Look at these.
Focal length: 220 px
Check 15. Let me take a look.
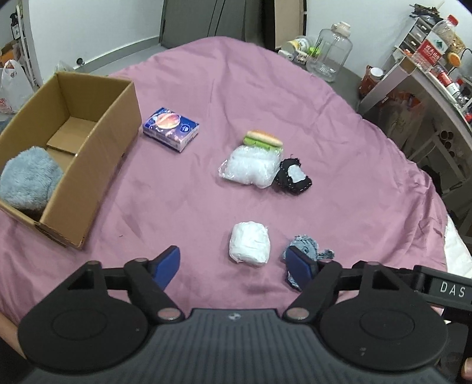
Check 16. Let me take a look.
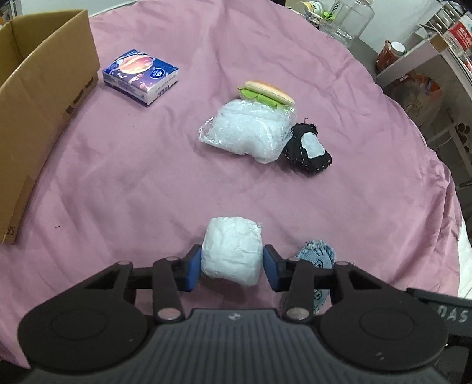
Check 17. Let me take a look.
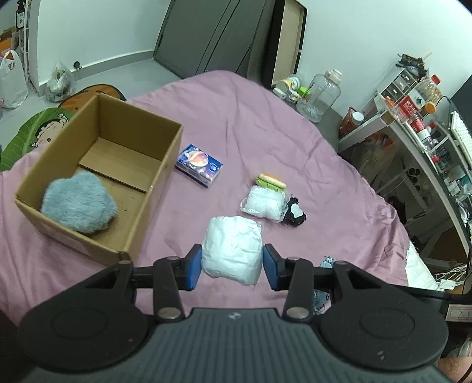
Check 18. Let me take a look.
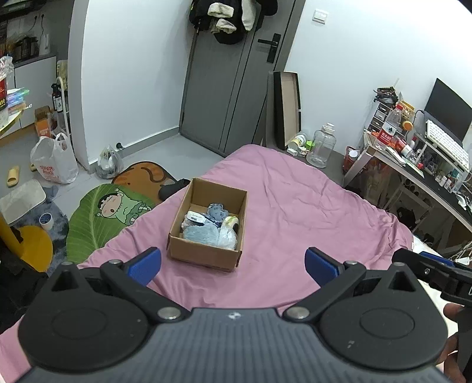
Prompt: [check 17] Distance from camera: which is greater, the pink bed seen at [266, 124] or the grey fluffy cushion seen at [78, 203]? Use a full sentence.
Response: Of the pink bed seen at [266, 124] and the grey fluffy cushion seen at [78, 203], the one farther from the camera is the pink bed.

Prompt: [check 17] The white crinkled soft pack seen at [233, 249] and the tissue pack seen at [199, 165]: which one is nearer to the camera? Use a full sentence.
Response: Looking at the white crinkled soft pack seen at [233, 249] and the tissue pack seen at [199, 165], what sits nearer the lens is the white crinkled soft pack.

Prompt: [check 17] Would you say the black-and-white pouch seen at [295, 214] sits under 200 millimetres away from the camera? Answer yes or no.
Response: No.

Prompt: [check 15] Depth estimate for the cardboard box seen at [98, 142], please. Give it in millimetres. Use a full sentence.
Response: The cardboard box seen at [98, 142] lies at roughly 190 millimetres from the camera.

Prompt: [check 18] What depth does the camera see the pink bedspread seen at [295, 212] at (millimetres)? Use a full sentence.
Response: From the lens, the pink bedspread seen at [295, 212] is about 699 millimetres away.

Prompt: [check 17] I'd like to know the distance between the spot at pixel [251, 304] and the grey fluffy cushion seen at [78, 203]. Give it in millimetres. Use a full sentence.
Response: Going straight from the spot at pixel [251, 304] to the grey fluffy cushion seen at [78, 203] covers 262 millimetres.

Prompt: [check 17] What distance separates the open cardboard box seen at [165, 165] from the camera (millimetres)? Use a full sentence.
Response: The camera is separated from the open cardboard box seen at [165, 165] by 263 millimetres.

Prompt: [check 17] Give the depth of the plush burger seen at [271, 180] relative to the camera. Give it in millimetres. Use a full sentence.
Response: The photo places the plush burger seen at [271, 180] at a depth of 406 millimetres.

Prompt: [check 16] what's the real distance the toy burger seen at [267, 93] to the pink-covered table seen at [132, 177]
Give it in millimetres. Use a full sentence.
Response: The distance of the toy burger seen at [267, 93] from the pink-covered table seen at [132, 177] is about 152 millimetres.

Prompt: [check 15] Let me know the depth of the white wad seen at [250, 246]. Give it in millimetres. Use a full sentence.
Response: The camera sees the white wad seen at [250, 246] at a depth of 226 millimetres.

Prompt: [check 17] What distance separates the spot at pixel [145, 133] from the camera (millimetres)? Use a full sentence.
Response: The photo places the spot at pixel [145, 133] at a depth of 312 millimetres.

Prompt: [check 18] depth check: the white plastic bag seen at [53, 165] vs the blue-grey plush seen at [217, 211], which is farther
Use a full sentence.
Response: Measured from the camera, the farther of the white plastic bag seen at [53, 165] and the blue-grey plush seen at [217, 211] is the white plastic bag.

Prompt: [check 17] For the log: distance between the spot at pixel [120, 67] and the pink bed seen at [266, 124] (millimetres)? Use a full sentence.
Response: The actual distance between the spot at pixel [120, 67] and the pink bed seen at [266, 124] is close to 1275 millimetres.

